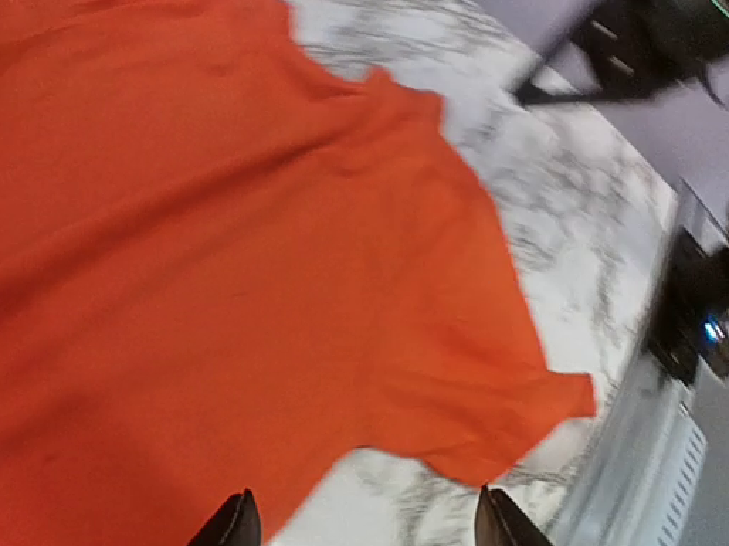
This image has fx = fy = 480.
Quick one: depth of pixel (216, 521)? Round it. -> About 8 cm
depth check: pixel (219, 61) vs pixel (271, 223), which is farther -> Pixel (219, 61)
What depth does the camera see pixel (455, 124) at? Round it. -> About 39 cm
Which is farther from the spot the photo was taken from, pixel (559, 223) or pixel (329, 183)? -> Pixel (559, 223)
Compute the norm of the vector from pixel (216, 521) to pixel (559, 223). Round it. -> About 36 cm
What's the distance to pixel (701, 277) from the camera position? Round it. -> About 36 cm
